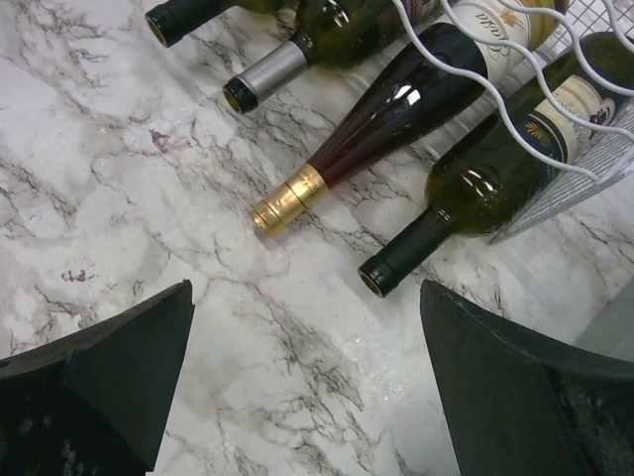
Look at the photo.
### Would the wine bottle located at (487, 178) survive a crop that discards everything to the right of the gripper?
a. no b. yes
a.

### Cropping away the half of the image with the wine bottle located at (487, 178), which half would be kept, left or right?
a. right b. left
b.

### Reading the scene right to left like a line of text, which comes first, the gold cap located at (298, 193) or the dark green bottle located at (174, 19)?
a. the gold cap b. the dark green bottle
a.

### Gripper yanks the dark green bottle located at (174, 19) sideways, camera view: which way does it go, right or left?
a. left b. right
b.

### Trimming the picture strip by strip from its top, does the gold cap located at (298, 193) survive longer than the dark green bottle located at (174, 19)?
a. yes b. no
a.

